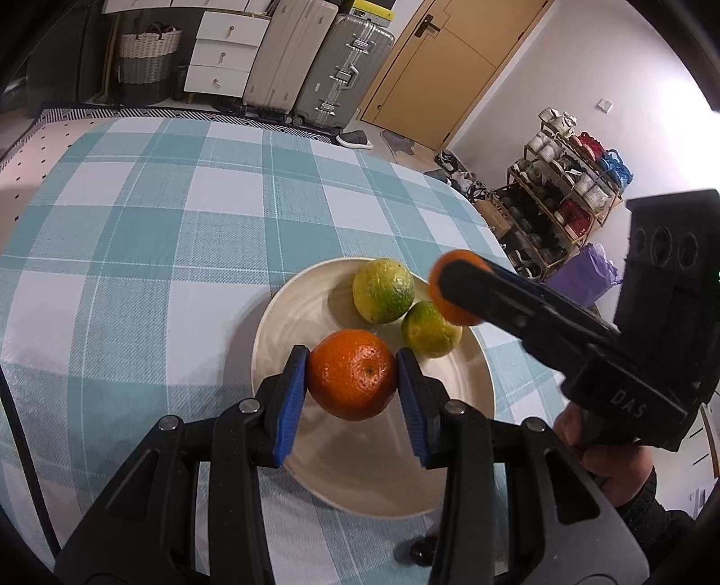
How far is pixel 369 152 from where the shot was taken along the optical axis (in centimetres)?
145.4

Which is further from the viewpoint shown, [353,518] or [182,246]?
[182,246]

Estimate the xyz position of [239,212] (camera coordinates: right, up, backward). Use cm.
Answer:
(-9.8, 6.0, -22.2)

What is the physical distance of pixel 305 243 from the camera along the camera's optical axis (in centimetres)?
23.6

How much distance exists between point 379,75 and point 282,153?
172.4 cm

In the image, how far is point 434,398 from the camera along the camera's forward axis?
8.2 cm

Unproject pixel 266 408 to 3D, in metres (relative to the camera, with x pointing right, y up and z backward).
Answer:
(-0.026, -0.039, -0.075)

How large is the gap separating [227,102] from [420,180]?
4.193 ft

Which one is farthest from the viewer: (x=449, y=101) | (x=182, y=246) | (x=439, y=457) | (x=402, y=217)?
(x=449, y=101)

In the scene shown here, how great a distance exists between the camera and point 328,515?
0.383 ft

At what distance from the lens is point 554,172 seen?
1132 millimetres

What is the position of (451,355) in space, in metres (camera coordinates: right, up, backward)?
(0.086, -0.064, -0.225)

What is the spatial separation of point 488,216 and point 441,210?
3.777ft

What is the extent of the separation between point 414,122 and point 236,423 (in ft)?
7.34

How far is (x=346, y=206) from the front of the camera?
0.973 feet

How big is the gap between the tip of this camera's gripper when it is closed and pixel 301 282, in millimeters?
69

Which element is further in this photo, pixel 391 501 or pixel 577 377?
pixel 391 501

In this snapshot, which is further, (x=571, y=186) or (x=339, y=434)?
(x=571, y=186)

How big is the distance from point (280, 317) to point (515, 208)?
164.8 centimetres

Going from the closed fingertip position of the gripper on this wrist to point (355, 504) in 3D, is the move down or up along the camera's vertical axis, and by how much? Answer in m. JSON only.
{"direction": "down", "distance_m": 0.084}

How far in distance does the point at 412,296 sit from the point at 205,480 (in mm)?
180

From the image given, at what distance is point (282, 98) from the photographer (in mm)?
1168

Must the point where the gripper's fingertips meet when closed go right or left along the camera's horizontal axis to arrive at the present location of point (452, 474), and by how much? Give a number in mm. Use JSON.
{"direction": "right", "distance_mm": 24}

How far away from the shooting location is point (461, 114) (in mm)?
1799

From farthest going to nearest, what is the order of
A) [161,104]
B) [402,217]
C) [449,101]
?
1. [449,101]
2. [161,104]
3. [402,217]

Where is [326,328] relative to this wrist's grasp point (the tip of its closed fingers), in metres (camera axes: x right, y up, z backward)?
(-0.018, 0.002, -0.060)

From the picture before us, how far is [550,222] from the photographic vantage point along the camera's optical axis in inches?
52.08
